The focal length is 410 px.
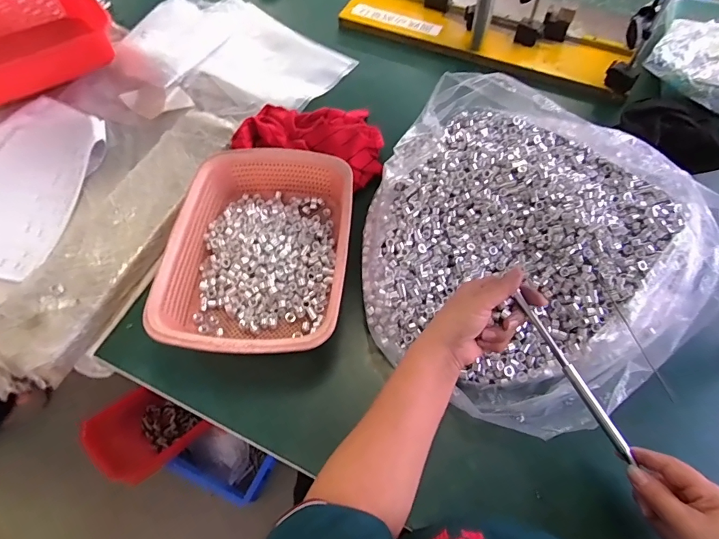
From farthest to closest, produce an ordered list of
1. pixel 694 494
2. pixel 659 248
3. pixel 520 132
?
pixel 520 132 → pixel 659 248 → pixel 694 494

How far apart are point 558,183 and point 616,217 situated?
0.092 meters

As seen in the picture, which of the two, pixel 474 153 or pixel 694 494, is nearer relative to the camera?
pixel 694 494

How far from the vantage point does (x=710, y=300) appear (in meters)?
0.417

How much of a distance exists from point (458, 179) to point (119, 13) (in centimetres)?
111.7

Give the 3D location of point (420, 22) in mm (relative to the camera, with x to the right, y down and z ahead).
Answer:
(127, -504, 830)

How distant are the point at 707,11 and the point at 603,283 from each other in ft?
2.324

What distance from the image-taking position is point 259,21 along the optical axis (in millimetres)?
833

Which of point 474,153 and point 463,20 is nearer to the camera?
point 474,153

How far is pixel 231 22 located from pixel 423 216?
1.978 ft

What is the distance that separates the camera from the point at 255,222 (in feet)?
1.927

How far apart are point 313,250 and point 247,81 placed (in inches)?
17.65

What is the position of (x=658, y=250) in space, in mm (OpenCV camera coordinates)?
(392, -26, 512)

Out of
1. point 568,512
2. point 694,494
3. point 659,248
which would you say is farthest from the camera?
point 659,248

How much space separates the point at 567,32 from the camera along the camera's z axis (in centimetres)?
79.2

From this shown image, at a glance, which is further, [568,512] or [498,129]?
[498,129]

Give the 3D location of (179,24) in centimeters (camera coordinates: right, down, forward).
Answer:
(-34.8, -47.8, 82.4)

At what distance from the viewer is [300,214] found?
0.615m

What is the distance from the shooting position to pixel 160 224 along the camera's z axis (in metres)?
0.586

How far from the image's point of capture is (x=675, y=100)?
67.1 centimetres

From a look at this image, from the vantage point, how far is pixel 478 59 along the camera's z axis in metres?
0.782

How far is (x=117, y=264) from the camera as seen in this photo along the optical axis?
550 mm

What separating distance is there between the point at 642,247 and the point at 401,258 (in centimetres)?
31.8
